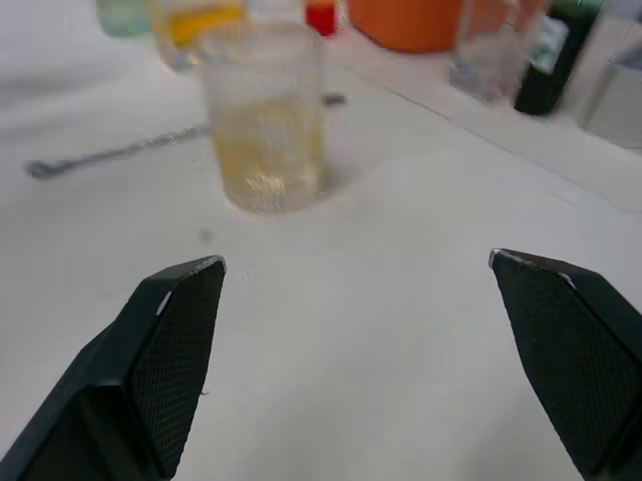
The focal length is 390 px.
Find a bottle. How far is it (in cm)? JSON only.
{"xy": [567, 24], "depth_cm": 28.9}
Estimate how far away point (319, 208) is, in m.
0.260
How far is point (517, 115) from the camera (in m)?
0.353
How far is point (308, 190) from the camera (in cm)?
24.7
